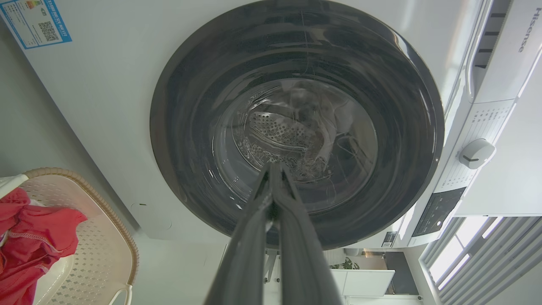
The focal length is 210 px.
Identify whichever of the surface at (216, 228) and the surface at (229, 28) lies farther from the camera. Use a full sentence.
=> Between the surface at (229, 28) and the surface at (216, 228), the one that lies farther from the camera is the surface at (216, 228).
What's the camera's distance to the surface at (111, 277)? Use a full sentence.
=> As far as I can tell, the surface at (111, 277) is 42.1 cm from the camera.
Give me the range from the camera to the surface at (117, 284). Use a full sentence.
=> The range from the camera to the surface at (117, 284) is 42.3 cm.
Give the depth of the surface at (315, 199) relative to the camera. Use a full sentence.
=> The photo places the surface at (315, 199) at a depth of 47.4 cm.
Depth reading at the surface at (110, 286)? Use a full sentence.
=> From the lens, the surface at (110, 286) is about 42.1 cm away.
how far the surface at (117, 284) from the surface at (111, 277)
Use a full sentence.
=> The surface at (117, 284) and the surface at (111, 277) sit about 2.0 cm from each other.
